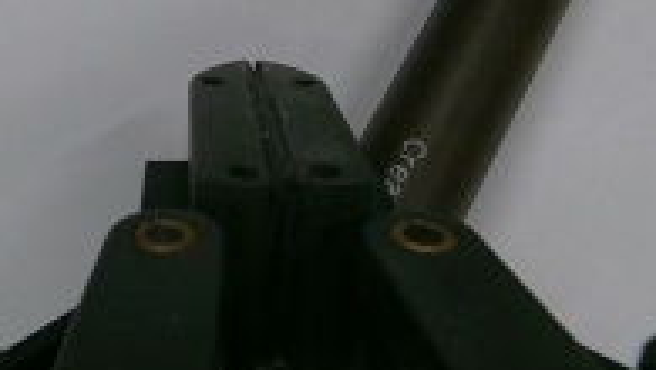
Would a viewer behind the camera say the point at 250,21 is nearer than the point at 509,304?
No

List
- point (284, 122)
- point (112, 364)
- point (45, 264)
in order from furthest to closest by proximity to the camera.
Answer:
point (45, 264) → point (284, 122) → point (112, 364)

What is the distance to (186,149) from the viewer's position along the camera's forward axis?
12.3cm

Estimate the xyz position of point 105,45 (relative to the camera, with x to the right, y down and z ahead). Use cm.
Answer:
(-4.0, -2.5, 12.7)

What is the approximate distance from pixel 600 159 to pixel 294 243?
6.8cm

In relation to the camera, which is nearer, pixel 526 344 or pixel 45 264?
pixel 526 344

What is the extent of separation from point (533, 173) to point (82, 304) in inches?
3.34

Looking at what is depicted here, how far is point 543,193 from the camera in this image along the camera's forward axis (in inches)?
4.94

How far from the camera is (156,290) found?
0.211ft

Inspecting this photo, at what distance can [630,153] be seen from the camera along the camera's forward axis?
0.128 m

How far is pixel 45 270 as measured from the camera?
11.6 centimetres

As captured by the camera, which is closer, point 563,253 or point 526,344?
point 526,344

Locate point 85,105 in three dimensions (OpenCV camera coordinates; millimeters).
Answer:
(-43, -14, 124)

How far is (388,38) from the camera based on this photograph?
131 millimetres

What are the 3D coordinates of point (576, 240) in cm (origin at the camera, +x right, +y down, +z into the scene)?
(3.8, 0.8, 12.4)

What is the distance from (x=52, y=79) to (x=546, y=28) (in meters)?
0.085

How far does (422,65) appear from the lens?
4.37 inches

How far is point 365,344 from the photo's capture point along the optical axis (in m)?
0.078

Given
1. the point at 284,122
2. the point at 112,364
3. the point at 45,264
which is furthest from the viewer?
the point at 45,264

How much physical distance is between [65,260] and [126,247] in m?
0.053

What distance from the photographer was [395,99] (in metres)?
0.106

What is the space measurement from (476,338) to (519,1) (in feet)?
0.247
